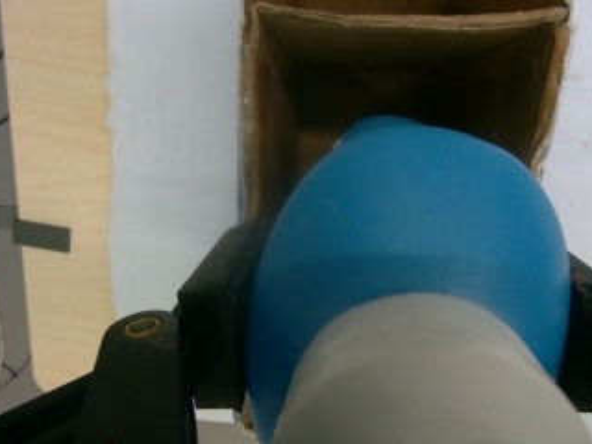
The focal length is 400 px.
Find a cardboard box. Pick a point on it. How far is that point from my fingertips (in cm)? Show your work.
Where the fingertips would meet: pixel (375, 249), depth ≈ 11.4 cm
Cardboard box: pixel (489, 84), depth ≈ 18.2 cm
Ahead = object depth − fingertip depth = 18.2 − 11.4 = 6.8 cm
Right of the fingertips ≈ 5.8 cm
Down from the fingertips ≈ -7.1 cm
Distance = √(ahead² + right² + down²) = √(6.8² + 5.8² + (-7.1)²) = 11.4 cm
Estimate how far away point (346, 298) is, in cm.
6.9
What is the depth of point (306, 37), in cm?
15.1
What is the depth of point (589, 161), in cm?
29.9
